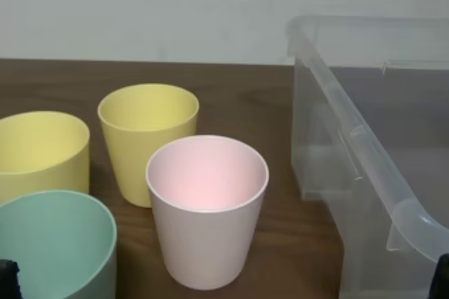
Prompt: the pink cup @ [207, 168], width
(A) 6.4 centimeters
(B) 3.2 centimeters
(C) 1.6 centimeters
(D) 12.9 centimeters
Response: (A) 6.4 centimeters

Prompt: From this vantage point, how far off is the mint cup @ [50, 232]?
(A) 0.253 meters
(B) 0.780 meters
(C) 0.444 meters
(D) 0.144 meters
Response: (A) 0.253 meters

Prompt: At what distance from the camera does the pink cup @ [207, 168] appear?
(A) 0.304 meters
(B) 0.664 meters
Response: (A) 0.304 meters

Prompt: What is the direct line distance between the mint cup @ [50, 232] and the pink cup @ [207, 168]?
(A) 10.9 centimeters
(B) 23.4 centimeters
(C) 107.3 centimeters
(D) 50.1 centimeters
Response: (A) 10.9 centimeters

